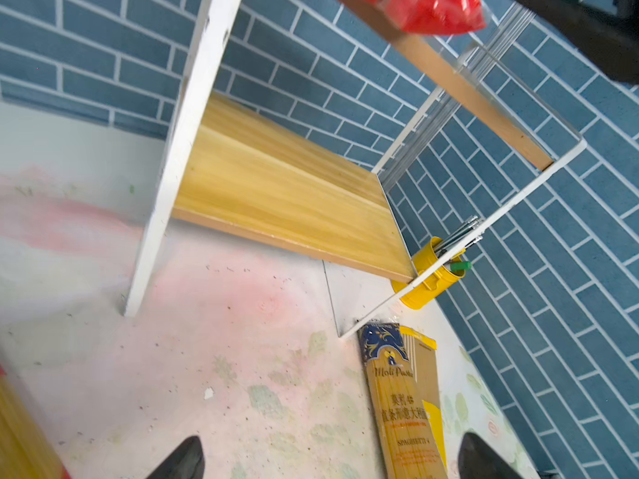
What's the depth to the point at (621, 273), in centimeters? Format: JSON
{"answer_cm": 51.4}
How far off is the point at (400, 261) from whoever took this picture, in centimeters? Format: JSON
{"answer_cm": 38.6}
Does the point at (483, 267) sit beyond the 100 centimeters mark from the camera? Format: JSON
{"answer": false}
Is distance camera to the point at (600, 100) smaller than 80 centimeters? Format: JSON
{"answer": true}
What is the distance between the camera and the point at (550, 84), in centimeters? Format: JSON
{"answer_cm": 62.3}
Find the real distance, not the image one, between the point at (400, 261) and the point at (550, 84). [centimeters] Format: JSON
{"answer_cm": 52.7}
